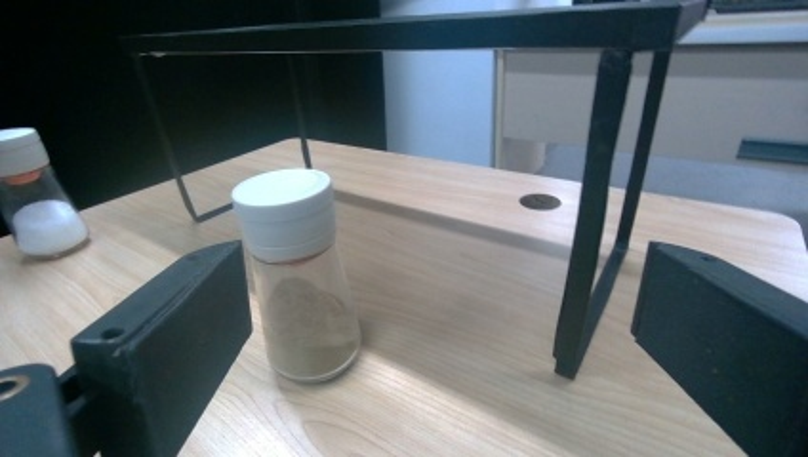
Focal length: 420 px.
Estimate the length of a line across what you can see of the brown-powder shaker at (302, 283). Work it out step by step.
Real size: about 16.6 cm
Endpoints: (276, 170), (324, 380)
Size in the image = sqrt((324 - 276)^2 + (380 - 170)^2) = 215 px
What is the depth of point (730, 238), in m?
0.486
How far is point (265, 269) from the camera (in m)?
0.290
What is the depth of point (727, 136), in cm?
130.1
